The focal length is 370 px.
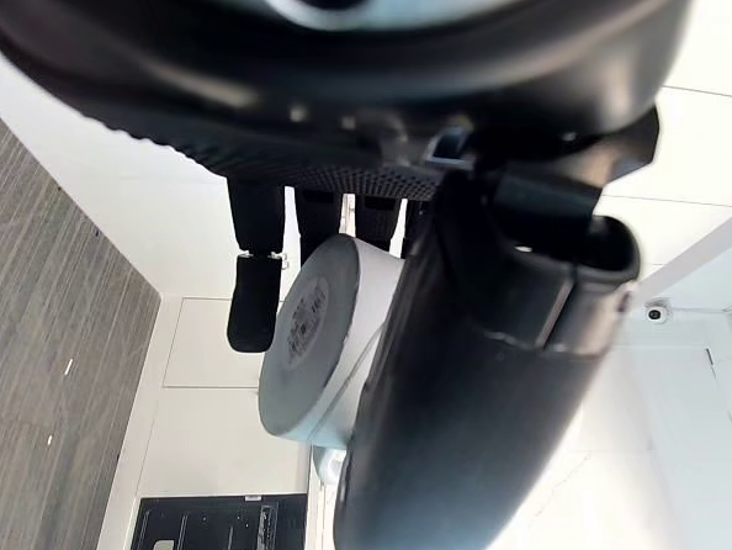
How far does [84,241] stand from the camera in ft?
4.622

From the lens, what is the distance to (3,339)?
1.083 m

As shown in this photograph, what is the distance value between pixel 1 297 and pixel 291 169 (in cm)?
139.1

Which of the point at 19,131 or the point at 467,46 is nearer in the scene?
the point at 467,46

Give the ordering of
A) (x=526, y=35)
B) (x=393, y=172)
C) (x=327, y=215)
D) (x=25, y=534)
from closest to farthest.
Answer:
(x=526, y=35) → (x=393, y=172) → (x=327, y=215) → (x=25, y=534)

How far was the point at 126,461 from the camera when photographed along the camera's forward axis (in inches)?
63.36

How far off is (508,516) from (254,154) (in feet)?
0.232

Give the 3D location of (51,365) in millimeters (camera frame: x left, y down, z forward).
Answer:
(978, 284, 1242)

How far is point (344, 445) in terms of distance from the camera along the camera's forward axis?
0.092 metres

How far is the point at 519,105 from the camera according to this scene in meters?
0.045

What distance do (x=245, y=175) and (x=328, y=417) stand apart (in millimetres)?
60

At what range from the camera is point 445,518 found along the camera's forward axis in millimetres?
60

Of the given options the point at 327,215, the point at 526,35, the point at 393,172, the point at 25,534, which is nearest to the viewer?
the point at 526,35

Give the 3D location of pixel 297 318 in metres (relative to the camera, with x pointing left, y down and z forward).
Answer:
(0.020, 0.013, 0.113)

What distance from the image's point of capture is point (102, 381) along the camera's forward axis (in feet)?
4.863

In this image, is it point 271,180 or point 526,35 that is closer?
point 526,35

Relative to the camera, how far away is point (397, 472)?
0.196 feet

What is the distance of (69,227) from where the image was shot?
4.392 ft

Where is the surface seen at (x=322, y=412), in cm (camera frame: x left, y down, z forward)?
(1.0, 3.2, 8.7)

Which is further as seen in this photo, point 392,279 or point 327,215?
point 327,215

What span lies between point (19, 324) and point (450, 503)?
4.810 feet

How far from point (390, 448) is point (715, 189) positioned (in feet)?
5.431

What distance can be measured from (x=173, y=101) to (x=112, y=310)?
70.78 inches
